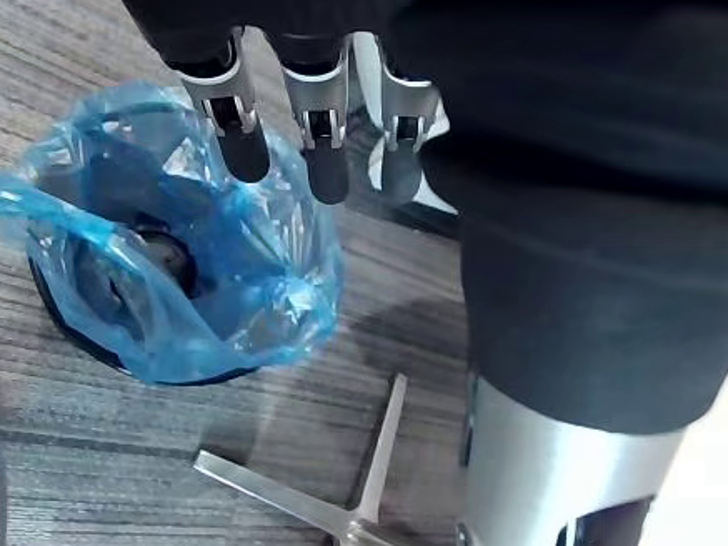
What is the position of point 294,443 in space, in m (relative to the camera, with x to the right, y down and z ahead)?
(-0.090, 0.223, 0.678)

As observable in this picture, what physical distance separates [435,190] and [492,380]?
0.034 meters

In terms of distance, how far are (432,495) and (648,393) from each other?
0.778 m

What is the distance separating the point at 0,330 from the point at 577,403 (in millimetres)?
635

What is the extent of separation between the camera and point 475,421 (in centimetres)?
9.4

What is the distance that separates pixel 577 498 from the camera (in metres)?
0.083

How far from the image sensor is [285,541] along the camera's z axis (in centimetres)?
65.8

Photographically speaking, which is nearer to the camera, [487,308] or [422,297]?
[487,308]

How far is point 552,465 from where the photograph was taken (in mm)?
81

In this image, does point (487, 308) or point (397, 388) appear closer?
point (487, 308)

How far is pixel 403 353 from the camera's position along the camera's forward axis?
0.784m

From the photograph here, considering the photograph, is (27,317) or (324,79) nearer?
(324,79)

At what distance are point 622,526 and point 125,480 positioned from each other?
62.3 centimetres

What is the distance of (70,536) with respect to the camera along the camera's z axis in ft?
1.879

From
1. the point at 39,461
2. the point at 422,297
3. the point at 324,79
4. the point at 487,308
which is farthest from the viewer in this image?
the point at 422,297

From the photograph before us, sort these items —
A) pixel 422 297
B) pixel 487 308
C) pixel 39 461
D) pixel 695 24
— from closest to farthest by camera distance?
pixel 695 24 < pixel 487 308 < pixel 39 461 < pixel 422 297

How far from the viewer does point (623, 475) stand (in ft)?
0.260

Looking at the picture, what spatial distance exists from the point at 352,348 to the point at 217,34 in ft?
2.180

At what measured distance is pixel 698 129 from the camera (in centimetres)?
4.5

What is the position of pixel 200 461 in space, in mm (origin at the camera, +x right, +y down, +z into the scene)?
(-190, 223, 627)

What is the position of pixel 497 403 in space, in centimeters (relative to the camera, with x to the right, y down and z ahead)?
(2.3, 2.2, 8.4)

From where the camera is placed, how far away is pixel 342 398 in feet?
2.361
